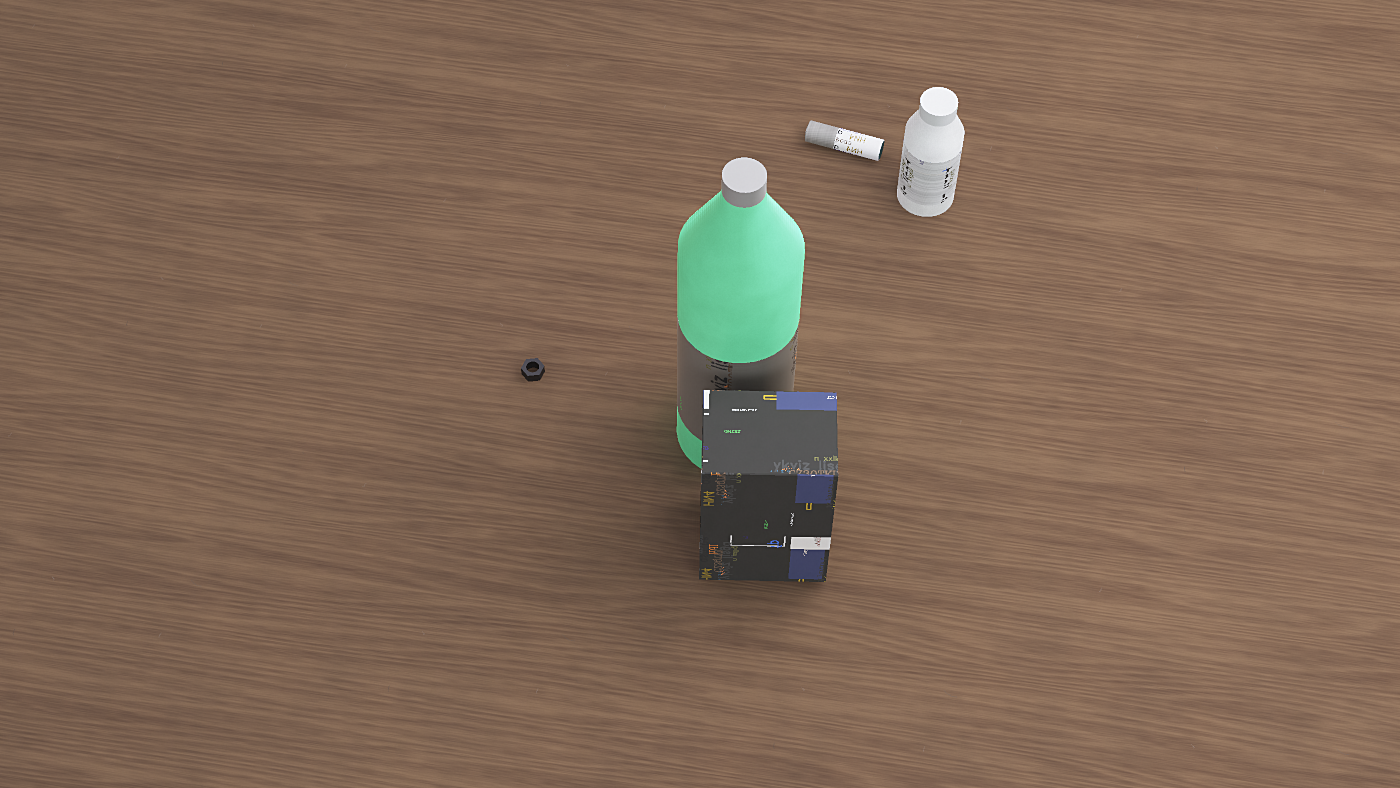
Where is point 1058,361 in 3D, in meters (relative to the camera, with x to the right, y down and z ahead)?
(0.285, -0.026, 1.789)

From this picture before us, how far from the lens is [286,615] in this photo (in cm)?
165.5

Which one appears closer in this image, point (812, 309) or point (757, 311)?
point (757, 311)

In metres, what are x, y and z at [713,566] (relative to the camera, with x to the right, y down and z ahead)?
(0.010, 0.127, 1.658)

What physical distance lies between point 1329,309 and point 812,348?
42.1cm

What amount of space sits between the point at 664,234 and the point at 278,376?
33.5cm

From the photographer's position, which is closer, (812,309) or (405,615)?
(405,615)

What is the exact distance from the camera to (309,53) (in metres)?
1.960

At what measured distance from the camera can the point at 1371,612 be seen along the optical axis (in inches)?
65.64

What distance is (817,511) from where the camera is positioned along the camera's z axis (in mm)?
1590

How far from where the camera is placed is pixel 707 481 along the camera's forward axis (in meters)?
1.559

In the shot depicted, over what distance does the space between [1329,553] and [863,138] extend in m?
0.513

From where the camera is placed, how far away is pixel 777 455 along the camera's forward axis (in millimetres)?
1558

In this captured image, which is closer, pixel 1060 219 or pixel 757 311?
pixel 757 311

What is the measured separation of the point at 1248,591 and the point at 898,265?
0.388 m

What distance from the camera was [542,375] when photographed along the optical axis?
69.88 inches

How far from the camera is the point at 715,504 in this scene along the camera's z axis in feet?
5.198
